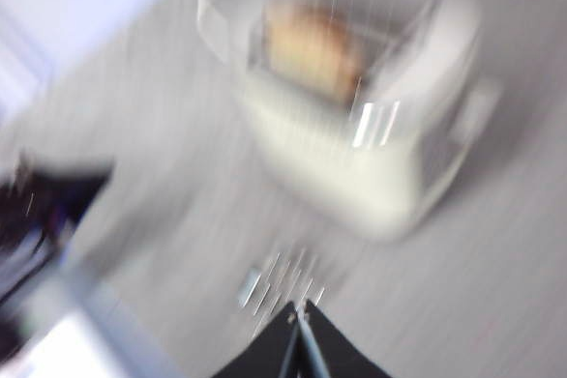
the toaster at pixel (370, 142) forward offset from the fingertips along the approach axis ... 11.6 inches
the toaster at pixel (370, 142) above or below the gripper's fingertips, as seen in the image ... above
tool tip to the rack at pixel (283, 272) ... 16.3 inches
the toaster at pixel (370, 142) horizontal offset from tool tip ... right: 2.5 inches
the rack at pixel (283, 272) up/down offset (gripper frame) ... down: 6.8 inches
